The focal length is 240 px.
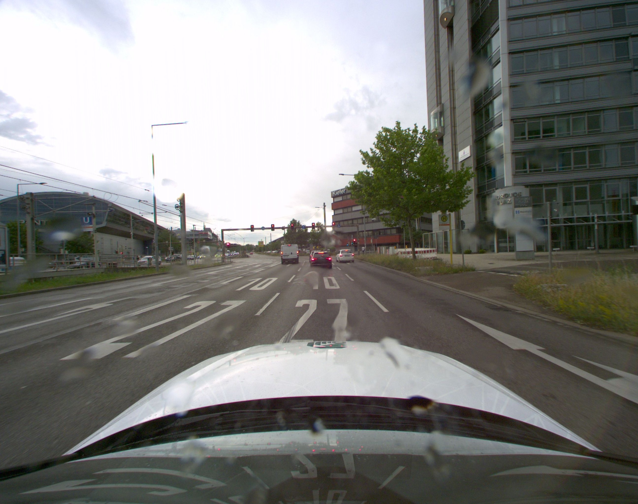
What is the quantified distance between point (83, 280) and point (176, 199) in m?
12.8

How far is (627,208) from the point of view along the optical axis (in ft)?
78.2

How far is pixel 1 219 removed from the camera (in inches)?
2161

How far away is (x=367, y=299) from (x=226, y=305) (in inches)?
162

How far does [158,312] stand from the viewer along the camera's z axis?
6.12 meters

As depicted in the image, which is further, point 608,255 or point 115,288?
point 608,255

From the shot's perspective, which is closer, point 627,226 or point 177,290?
point 177,290

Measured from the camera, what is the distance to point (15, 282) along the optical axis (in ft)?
35.5

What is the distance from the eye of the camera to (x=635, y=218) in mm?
19575

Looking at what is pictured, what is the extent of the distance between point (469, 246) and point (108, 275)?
34608mm

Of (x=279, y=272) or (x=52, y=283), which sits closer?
(x=52, y=283)

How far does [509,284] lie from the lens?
8.64m

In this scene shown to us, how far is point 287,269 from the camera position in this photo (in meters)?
19.2

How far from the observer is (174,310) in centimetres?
633

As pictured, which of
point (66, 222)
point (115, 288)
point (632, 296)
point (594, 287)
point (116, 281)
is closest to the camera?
point (632, 296)

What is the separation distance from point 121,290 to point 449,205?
62.1 feet

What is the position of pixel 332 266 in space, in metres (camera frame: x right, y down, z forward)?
(0.82, 1.35, 20.69)

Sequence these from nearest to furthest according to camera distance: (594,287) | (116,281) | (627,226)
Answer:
(594,287), (116,281), (627,226)

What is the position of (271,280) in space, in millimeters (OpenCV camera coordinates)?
(-2611, 1504, 12051)

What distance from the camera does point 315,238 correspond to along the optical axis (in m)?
62.6

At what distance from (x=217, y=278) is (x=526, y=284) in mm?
13532

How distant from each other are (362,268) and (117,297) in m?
14.4

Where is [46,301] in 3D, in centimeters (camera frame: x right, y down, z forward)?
(-920, 166, 793)
